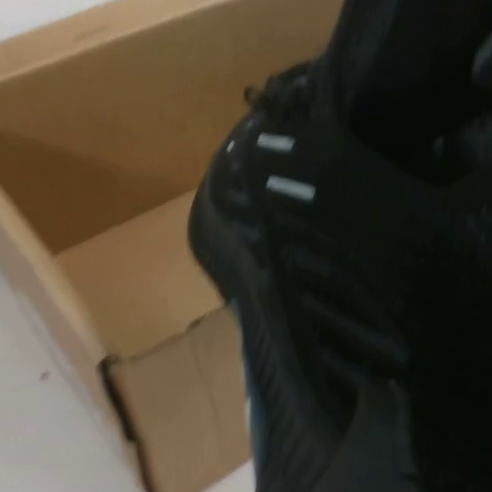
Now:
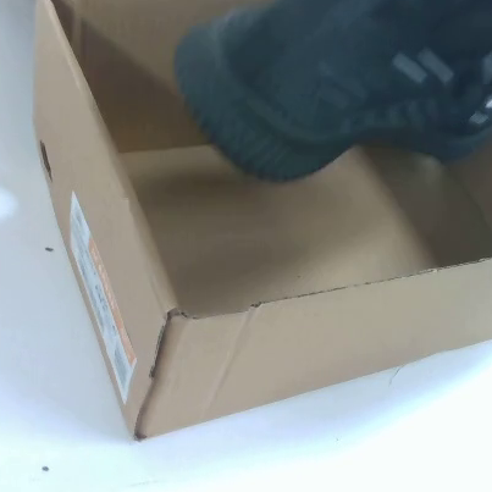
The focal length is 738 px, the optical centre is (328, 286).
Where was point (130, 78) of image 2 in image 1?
[56, 165]
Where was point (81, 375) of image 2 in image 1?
[91, 469]
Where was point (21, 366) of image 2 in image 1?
[29, 480]
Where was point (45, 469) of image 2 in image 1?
out of view
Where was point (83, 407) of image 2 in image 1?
out of view
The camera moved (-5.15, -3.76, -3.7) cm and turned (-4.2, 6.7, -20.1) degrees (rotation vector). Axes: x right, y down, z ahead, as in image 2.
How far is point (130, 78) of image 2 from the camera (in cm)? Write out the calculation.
Match in image 1: (56, 165)
Lens distortion: small
Corrected for the turn = (56, 165) rotated by (4.2, -6.7, 20.1) degrees = (22, -6)
Parallax in x = 22 − 130 = -108 px
Pixels from centre = 22 − 328 = -306 px
Depth = (focal length × move right − pixels from centre × move ahead) ÷ parallax = (738 × (-5.15) − (-306) × (-3.7)) ÷ (-108) = (-3800.7 − 1132.2) ÷ (-108) = -4932.9 ÷ (-108) = 45.7 cm
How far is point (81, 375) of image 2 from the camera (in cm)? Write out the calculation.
Match in image 1: (91, 469)
Lens distortion: small
Corrected for the turn = (91, 469) rotated by (4.2, -6.7, 20.1) degrees = (-45, 310)
Parallax in x = -45 − 81 = -126 px
Pixels from centre = -45 − 328 = -373 px
Depth = (focal length × move right − pixels from centre × move ahead) ÷ parallax = (738 × (-5.15) − (-373) × (-3.7)) ÷ (-126) = (-3800.7 − 1380.1) ÷ (-126) = -5180.8 ÷ (-126) = 41.1 cm
